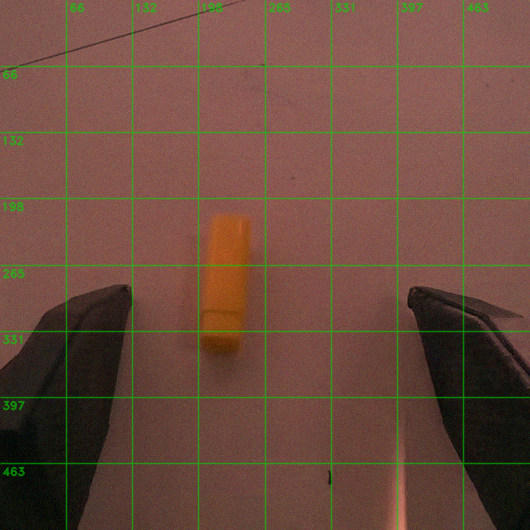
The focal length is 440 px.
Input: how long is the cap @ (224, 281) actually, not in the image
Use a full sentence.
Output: The overall length of the cap @ (224, 281) works out to 0.032 m.
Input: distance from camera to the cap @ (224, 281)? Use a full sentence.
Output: By my estimate, the cap @ (224, 281) is 0.096 m from the camera.
